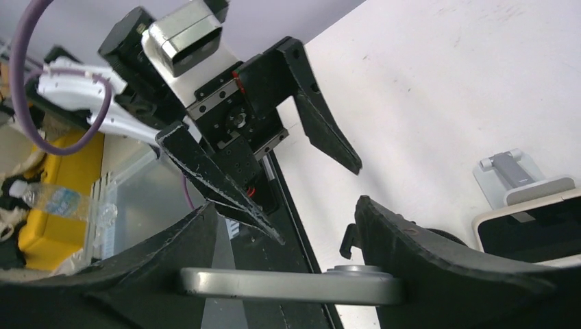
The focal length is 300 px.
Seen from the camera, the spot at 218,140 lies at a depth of 10.3 inches.
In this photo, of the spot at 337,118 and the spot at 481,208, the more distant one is the spot at 337,118.
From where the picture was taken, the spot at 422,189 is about 16.8 inches away.
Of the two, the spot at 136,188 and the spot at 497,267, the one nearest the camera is the spot at 497,267.
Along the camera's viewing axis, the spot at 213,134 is 10.1 inches out.
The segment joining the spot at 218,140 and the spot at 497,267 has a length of 9.1 inches.
